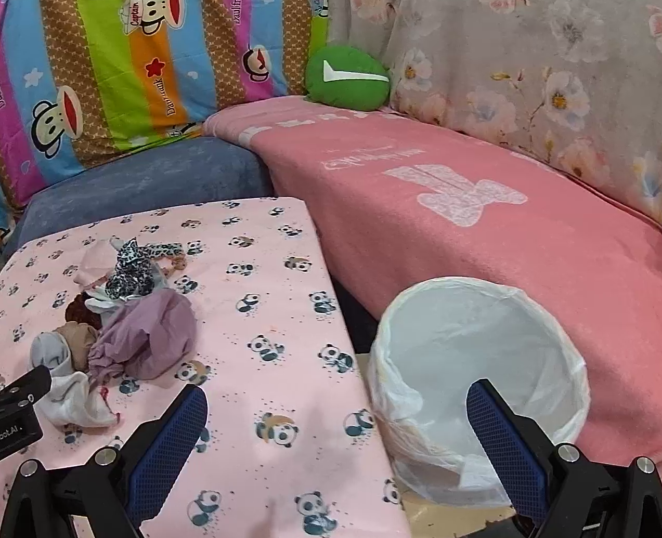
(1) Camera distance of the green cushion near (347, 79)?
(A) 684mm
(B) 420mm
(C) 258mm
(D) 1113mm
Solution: D
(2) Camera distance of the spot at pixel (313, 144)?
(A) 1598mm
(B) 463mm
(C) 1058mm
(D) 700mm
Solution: D
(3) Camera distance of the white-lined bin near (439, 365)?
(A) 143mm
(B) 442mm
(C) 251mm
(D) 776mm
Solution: B
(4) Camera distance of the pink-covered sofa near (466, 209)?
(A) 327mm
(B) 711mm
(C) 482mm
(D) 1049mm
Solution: C
